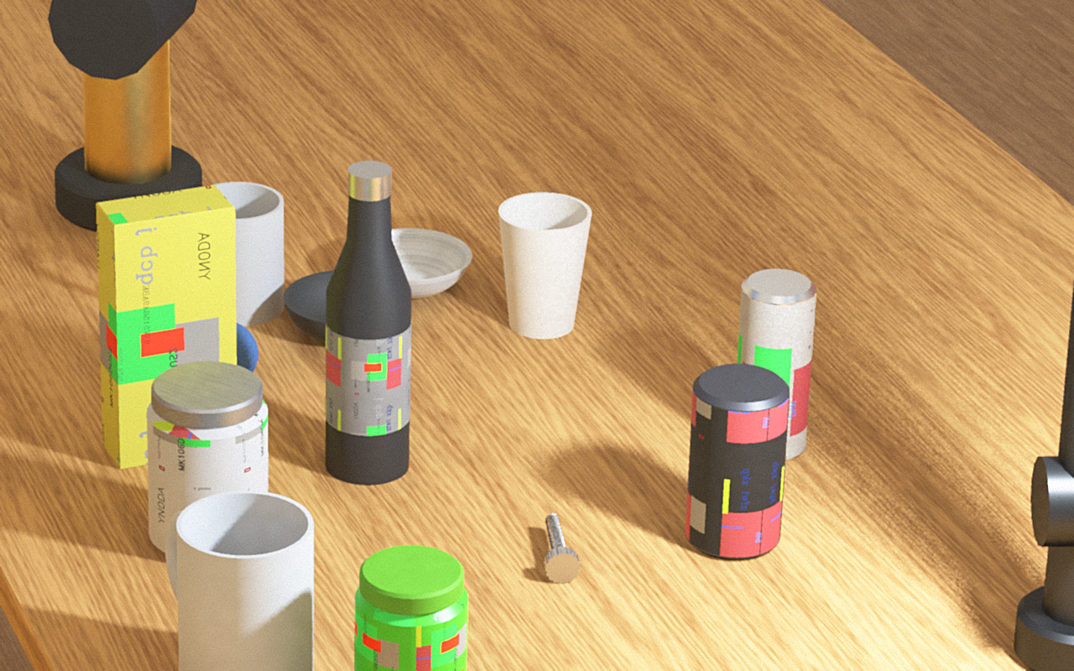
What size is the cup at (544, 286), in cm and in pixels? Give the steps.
Physical size: about 11.3 cm
Edge pixels: (544, 192), (544, 338)
Size in pixels = 338 - 192 = 146 px
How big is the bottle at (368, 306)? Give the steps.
Physical size: about 23.7 cm
Edge pixels: (368, 161), (368, 485)
Size in pixels = 485 - 161 = 324 px
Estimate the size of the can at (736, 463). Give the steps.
Physical size: about 13.4 cm
Edge pixels: (731, 560), (742, 364)
Size in pixels = sqrt((742 - 731)^2 + (560 - 364)^2) = 196 px
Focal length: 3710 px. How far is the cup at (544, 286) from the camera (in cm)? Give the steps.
Depth = focal length * physical size / size in pixels = 3710 * 11.3 / 146 = 287.1 cm
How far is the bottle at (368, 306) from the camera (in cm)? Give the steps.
Depth = focal length * physical size / size in pixels = 3710 * 23.7 / 324 = 271.4 cm
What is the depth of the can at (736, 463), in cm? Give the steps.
Depth = focal length * physical size / size in pixels = 3710 * 13.4 / 196 = 253.6 cm
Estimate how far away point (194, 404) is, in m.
2.467
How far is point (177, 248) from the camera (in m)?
2.573
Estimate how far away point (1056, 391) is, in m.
2.781
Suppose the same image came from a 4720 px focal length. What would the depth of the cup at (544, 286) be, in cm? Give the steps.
Depth = focal length * physical size / size in pixels = 4720 * 11.3 / 146 = 365.3 cm
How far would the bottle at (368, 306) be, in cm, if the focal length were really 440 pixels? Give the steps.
Depth = focal length * physical size / size in pixels = 440 * 23.7 / 324 = 32.2 cm
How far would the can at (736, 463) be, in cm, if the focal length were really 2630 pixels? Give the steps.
Depth = focal length * physical size / size in pixels = 2630 * 13.4 / 196 = 179.8 cm
